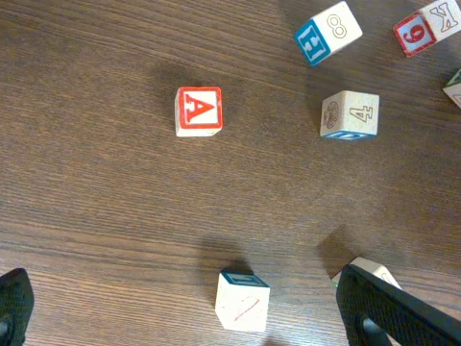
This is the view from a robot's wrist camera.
end effector lateral offset to the top block seen at x=330, y=30 (cm) = right by 10.7
the top block seen at x=330, y=30 depth value (cm) = 23.1
Wrist camera up/down from the gripper axis toward the top block seen at x=330, y=30 = up
